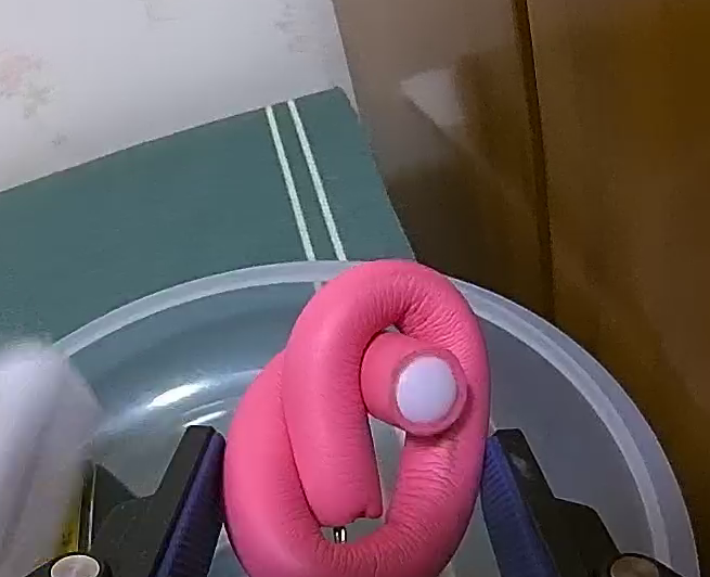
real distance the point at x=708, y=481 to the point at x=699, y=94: 9.2 cm
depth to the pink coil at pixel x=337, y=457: 10.5 cm
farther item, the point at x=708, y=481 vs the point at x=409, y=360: the point at x=708, y=481
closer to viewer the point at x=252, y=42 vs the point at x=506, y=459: the point at x=506, y=459
